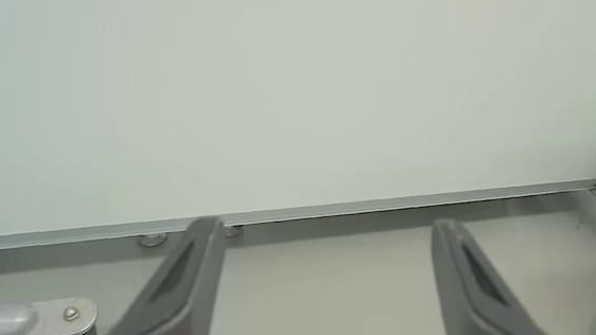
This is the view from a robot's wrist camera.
Does pixel (378,166) fall at a range of less than 100 cm from the camera? Answer: Yes.
Pixel (138,54) further away than pixel (507,158)? Answer: No.
Compute the depth of pixel (514,17) in camera coordinates. Answer: About 55.8 cm.
Measure how far pixel (514,17) and pixel (377,42) are from each other. Answer: About 15.6 cm.
For this image, determine the depth of pixel (513,88). Answer: About 61.3 cm.
